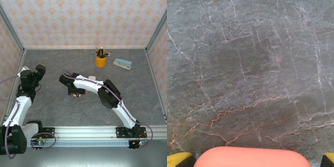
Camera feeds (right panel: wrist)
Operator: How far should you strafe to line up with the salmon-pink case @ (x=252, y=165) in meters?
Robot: Left: 0.002 meters.
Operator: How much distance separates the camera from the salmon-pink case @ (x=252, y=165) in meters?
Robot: About 0.073 meters.
